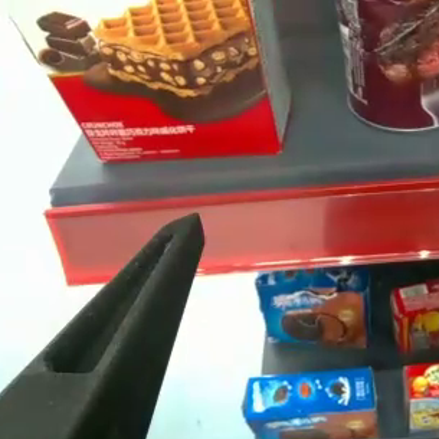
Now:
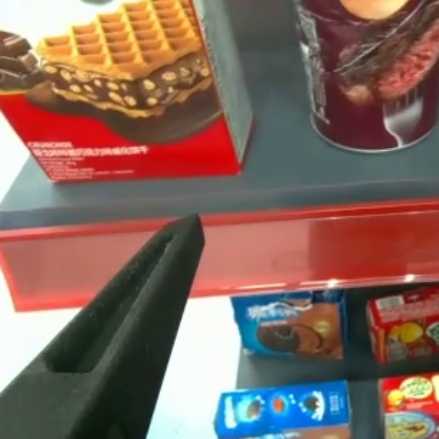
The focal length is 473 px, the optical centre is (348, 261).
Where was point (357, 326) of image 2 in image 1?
[381, 314]
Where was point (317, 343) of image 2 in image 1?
[341, 331]
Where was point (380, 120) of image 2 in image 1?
[417, 99]
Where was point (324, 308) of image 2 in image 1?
[349, 297]
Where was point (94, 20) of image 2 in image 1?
[150, 2]
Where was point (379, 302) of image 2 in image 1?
[403, 291]
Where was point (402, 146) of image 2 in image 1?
[438, 124]
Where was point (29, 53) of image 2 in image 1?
[88, 36]
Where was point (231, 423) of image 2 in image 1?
[259, 407]
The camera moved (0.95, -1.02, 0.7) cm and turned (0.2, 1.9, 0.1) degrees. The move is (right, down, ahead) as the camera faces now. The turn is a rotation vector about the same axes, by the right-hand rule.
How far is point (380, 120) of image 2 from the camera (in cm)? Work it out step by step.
Match in image 1: (417, 99)
Lens distortion: small
Corrected for the turn = (417, 99) rotated by (-0.2, -1.9, -0.1) degrees = (401, 101)
Parallax in x = 401 - 380 = 21 px
Pixels from centre = 401 - 348 = 53 px
Depth = (focal length * move right - pixels from centre * move ahead) / parallax = (473 * 0.95 - 53 * 0.7) / 21 = (449.35 - 37.1) / 21 = 412.25 / 21 = 19.6 cm
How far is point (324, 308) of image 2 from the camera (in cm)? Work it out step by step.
Match in image 1: (349, 297)
Lens distortion: small
Corrected for the turn = (349, 297) rotated by (-0.2, -1.9, -0.1) degrees = (333, 299)
Parallax in x = 333 - 324 = 9 px, too small to triangulate
Depth ≈ 52.1 cm
